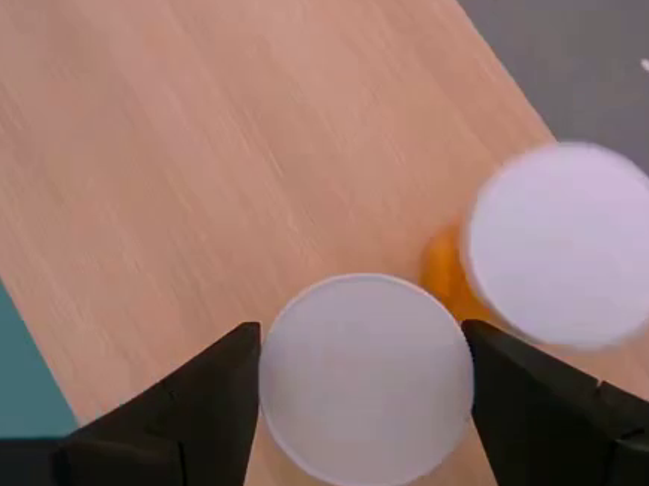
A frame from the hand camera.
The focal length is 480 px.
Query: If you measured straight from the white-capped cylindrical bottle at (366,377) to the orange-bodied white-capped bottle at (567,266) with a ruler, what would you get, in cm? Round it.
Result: around 5 cm
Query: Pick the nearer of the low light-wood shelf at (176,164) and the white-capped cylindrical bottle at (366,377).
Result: the white-capped cylindrical bottle
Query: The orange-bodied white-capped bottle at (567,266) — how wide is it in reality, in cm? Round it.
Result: around 4 cm
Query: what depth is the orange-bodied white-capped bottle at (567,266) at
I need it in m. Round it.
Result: around 0.10 m
